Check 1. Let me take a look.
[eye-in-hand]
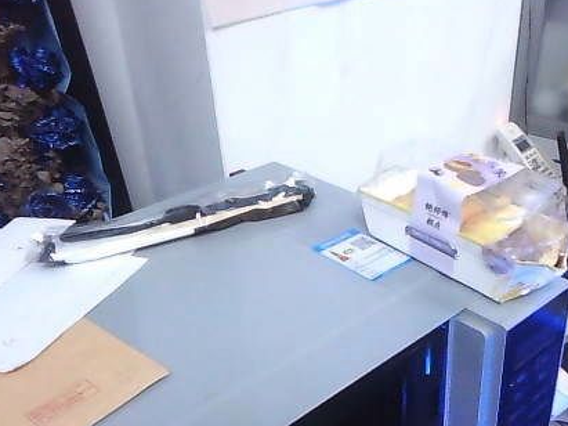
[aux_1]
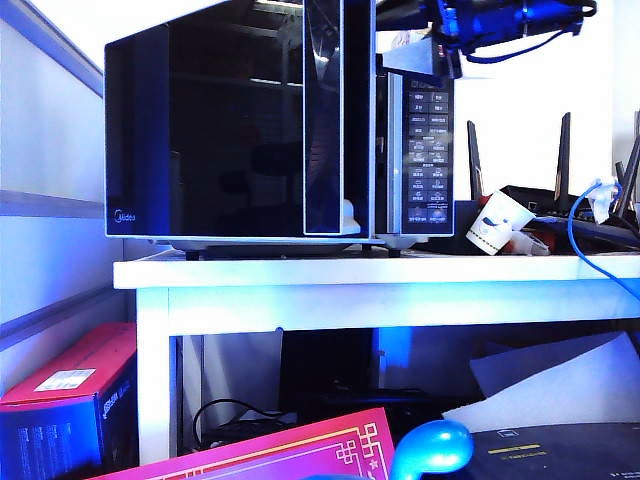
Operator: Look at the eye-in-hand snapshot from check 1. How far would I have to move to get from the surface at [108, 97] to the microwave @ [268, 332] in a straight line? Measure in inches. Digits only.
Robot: 20.8
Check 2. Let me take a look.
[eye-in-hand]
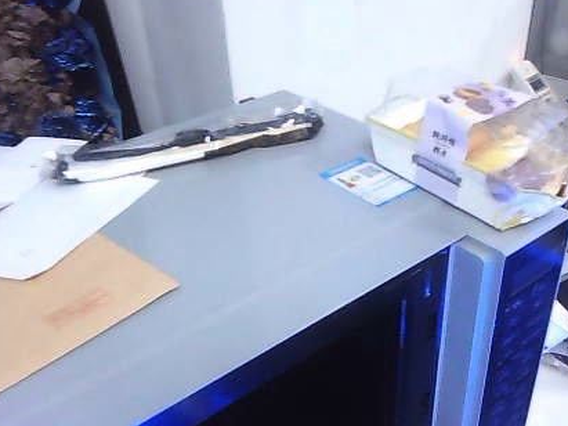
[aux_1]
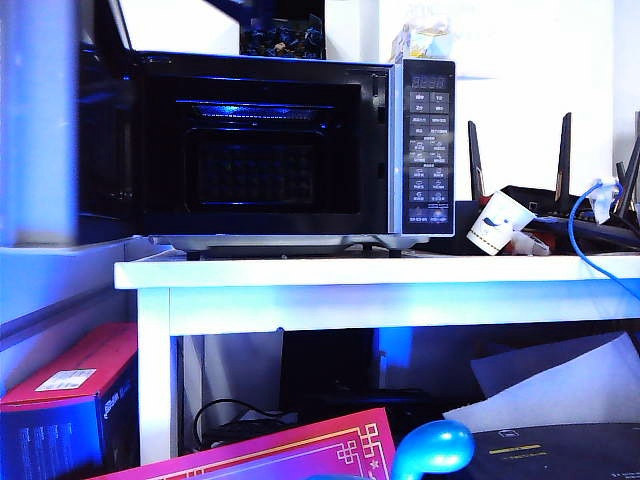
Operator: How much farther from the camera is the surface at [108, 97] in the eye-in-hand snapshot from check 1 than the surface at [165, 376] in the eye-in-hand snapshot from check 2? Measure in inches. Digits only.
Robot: 19.9
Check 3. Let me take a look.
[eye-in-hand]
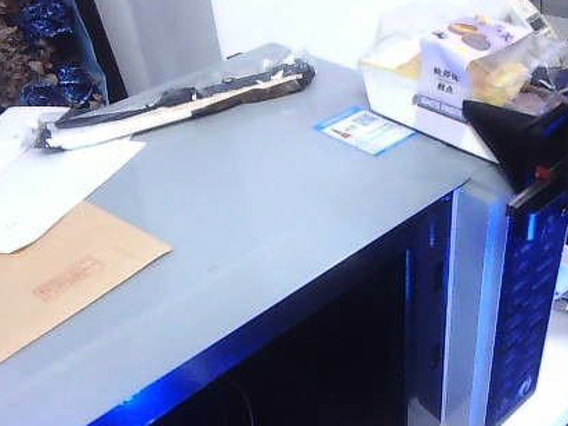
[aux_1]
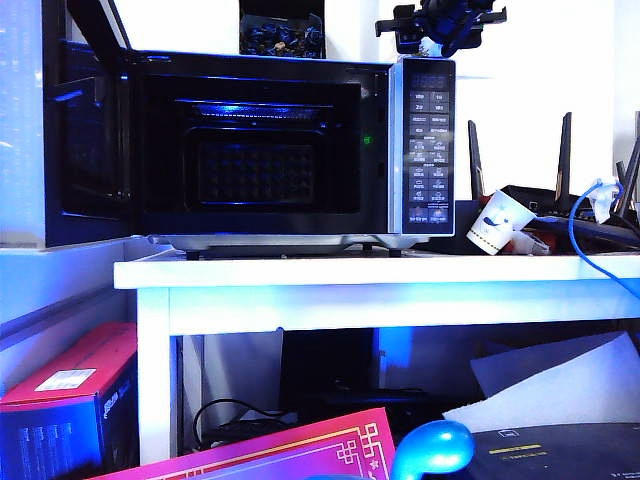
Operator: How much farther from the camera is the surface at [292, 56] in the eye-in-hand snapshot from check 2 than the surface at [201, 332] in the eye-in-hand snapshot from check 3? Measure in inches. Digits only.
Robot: 18.5
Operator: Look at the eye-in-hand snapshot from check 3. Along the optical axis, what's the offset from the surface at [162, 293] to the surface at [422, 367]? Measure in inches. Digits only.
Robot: 6.3
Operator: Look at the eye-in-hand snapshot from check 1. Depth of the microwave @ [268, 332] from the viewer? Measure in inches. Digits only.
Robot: 14.7
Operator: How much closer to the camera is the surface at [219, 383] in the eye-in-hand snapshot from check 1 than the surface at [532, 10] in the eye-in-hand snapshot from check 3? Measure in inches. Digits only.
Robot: 28.1
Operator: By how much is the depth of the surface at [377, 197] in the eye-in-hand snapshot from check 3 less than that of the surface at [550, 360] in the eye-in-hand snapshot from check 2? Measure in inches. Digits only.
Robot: 10.5
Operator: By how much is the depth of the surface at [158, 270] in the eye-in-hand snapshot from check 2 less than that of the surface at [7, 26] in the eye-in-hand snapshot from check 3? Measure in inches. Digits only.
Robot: 9.6
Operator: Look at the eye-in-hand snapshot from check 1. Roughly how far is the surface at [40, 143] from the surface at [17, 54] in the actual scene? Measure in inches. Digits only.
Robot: 3.5
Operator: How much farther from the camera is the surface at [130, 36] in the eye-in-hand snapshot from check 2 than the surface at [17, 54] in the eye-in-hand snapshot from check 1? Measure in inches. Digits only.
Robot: 7.0
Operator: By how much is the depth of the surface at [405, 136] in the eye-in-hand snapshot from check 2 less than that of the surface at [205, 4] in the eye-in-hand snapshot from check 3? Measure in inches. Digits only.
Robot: 9.5
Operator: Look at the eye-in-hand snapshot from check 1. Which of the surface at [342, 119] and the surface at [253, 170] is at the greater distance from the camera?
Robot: surface at [342, 119]
